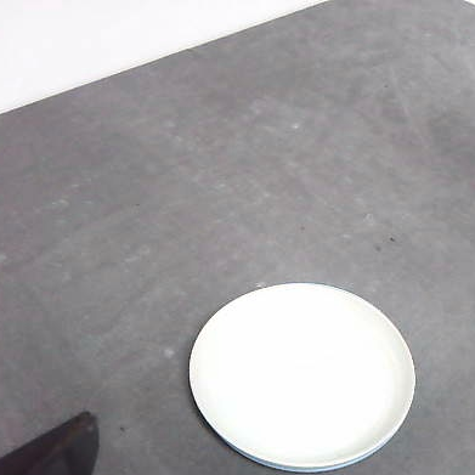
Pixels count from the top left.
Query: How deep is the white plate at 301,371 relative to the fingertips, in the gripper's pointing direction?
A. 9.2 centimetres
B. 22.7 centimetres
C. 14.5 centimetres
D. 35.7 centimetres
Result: D.
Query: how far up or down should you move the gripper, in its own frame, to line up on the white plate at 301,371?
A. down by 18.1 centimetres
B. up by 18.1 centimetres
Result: A.
